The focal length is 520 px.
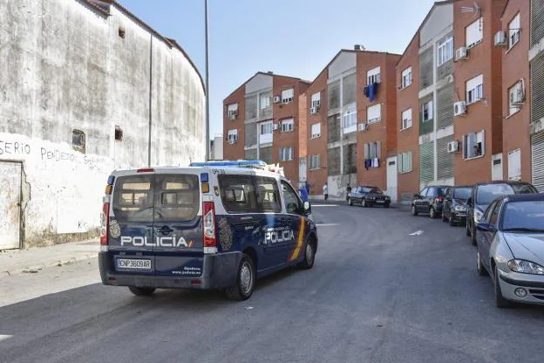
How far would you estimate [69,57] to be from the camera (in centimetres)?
1507

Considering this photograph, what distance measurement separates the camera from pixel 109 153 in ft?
56.0

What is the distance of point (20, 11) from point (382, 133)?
32.5 metres

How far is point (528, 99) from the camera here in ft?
68.2

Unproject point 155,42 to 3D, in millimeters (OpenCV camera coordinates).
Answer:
(-4575, -5466, 20297)

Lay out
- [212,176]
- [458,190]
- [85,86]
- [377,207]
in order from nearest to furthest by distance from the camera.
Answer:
[212,176] → [85,86] → [458,190] → [377,207]

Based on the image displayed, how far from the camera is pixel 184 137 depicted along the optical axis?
23.9m

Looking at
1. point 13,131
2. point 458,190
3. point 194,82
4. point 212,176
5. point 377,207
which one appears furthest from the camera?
point 377,207

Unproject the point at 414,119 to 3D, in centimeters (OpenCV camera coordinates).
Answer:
(998, -430, 3616)

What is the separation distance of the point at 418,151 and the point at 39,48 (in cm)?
2708

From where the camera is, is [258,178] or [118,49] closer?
[258,178]

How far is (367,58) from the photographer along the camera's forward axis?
4447 centimetres

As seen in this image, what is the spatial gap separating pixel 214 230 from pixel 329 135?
44.6 meters

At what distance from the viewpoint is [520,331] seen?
553 cm

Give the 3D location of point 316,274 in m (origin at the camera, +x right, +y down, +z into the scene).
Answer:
(0.82, 1.71, 9.48)

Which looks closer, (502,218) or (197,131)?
(502,218)

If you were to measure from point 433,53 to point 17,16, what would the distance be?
26958 mm

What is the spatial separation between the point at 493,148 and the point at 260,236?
22.1 metres

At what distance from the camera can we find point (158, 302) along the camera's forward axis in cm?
736

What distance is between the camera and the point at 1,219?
1269 centimetres

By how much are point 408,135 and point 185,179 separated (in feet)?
106

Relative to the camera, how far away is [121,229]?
23.2 ft

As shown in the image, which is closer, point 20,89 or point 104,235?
point 104,235
